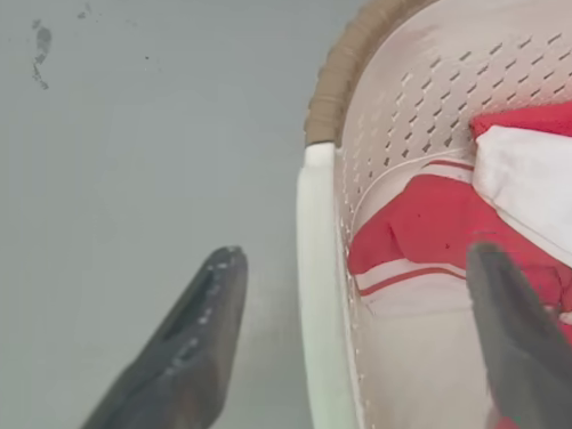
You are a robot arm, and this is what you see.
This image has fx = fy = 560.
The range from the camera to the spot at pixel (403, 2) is 17.2 centimetres.
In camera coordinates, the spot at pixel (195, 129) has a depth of 33.0 centimetres.
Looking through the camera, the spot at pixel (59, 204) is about 32.9 centimetres away.
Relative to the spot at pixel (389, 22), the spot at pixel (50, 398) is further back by 13.6 centimetres.
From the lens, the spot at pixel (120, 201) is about 32.6 centimetres away.
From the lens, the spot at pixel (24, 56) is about 34.7 centimetres away.
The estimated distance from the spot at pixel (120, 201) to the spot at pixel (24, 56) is 10.5 centimetres.
